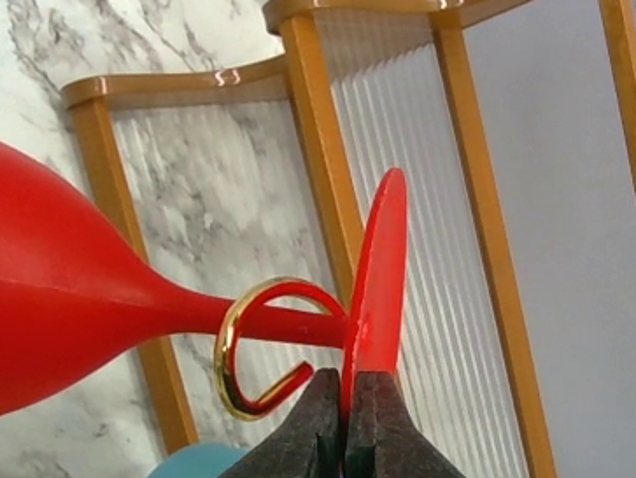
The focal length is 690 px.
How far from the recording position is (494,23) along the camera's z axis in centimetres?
47.2

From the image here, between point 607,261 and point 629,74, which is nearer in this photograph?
point 629,74

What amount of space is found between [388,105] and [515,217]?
0.507ft

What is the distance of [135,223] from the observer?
413mm

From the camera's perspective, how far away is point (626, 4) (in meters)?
0.270

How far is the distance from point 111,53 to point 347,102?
14.9 centimetres

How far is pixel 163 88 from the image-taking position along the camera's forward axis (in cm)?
42.1

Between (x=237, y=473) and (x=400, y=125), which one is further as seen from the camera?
(x=400, y=125)

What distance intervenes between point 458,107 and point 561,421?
1.256ft

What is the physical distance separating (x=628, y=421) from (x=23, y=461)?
1.659ft

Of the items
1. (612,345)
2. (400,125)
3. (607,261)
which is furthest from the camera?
(612,345)

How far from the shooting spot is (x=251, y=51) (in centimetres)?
52.5

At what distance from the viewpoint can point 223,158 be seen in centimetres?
49.2

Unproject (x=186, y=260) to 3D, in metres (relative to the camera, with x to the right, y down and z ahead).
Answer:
(-0.085, 0.014, 0.460)

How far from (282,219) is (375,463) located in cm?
43.4

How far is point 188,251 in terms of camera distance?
1.515 feet

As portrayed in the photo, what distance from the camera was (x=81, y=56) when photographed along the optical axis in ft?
1.425

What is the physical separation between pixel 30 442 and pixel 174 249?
0.470ft

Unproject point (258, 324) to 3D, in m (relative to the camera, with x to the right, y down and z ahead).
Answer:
(-0.013, 0.019, 0.155)

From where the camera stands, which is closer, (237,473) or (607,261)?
(237,473)

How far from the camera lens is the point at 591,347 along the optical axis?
0.582 meters

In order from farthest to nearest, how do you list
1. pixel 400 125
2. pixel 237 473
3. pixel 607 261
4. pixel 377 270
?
1. pixel 607 261
2. pixel 400 125
3. pixel 377 270
4. pixel 237 473

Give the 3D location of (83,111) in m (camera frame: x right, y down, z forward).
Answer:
(-0.131, -0.071, 0.407)
